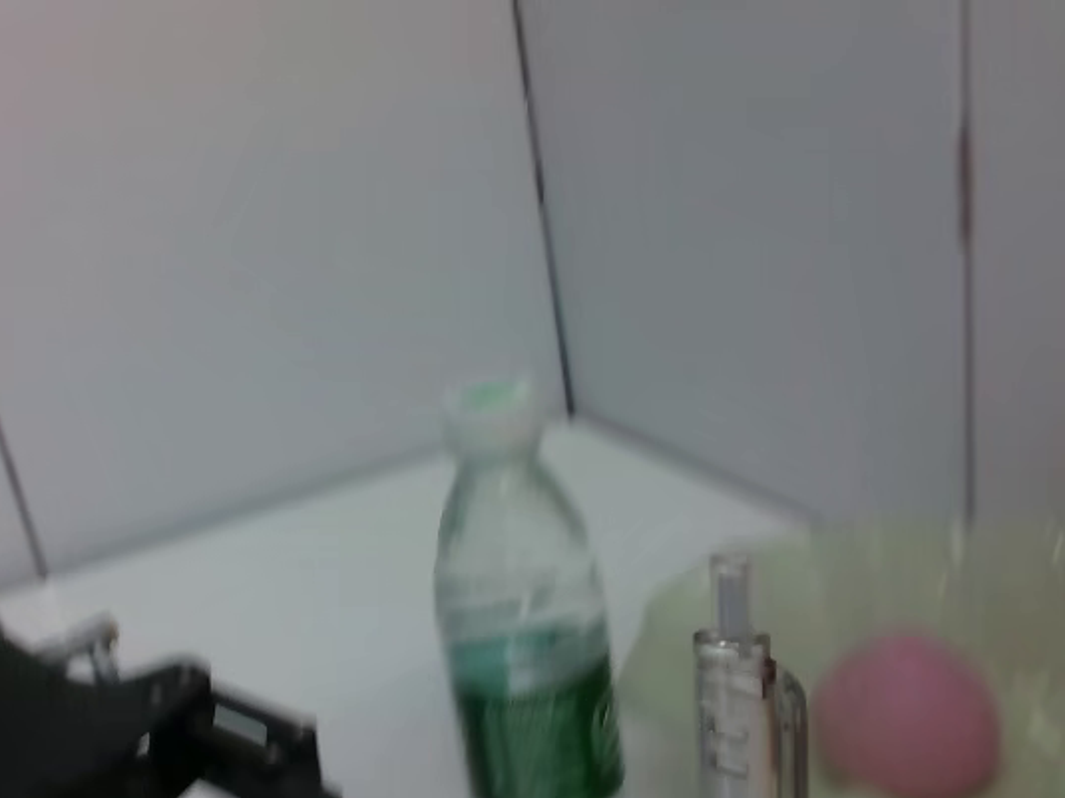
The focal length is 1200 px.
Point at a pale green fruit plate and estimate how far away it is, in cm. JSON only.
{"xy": [982, 586], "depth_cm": 51.5}
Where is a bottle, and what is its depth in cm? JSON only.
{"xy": [518, 582], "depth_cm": 40.5}
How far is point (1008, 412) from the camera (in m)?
0.528
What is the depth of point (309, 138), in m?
0.807
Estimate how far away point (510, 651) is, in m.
0.410
